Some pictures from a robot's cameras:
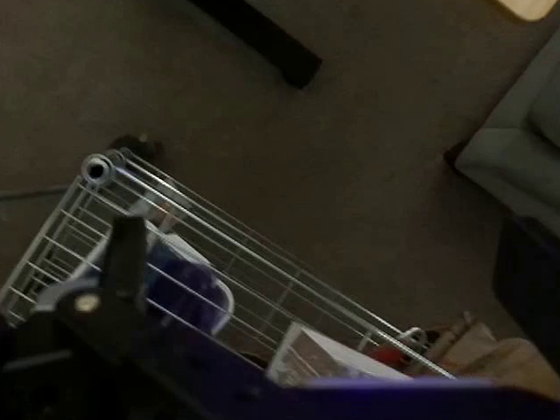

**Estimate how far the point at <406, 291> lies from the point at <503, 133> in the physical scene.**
about 0.50 m

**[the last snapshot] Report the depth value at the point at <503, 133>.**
about 1.57 m

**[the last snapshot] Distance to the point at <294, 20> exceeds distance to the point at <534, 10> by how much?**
about 1.02 m

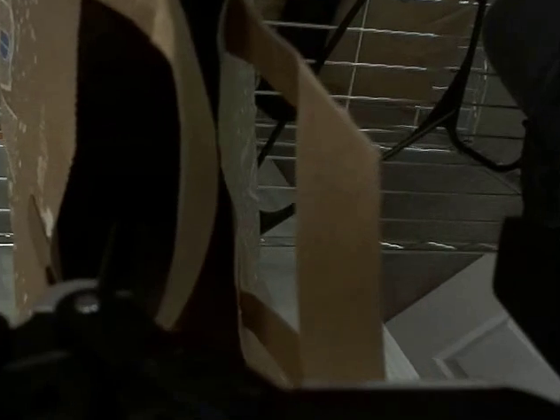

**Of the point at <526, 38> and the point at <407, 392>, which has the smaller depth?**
the point at <407, 392>

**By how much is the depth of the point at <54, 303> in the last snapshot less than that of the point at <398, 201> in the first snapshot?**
1.66 m

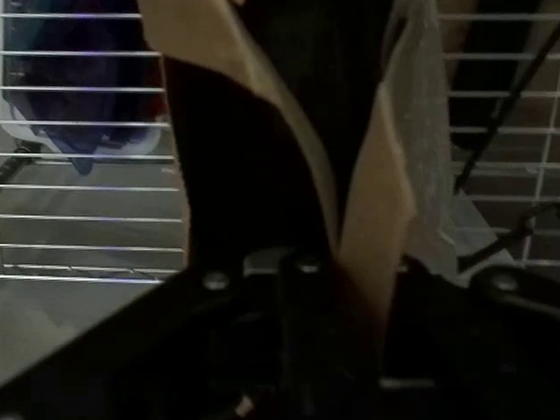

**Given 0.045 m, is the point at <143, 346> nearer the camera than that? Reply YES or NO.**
NO

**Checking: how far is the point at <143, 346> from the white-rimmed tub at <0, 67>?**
about 0.70 m

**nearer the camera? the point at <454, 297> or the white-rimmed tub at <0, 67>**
the point at <454, 297>

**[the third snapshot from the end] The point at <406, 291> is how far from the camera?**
about 1.81 m

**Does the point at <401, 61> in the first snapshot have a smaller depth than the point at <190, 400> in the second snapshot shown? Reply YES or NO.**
NO

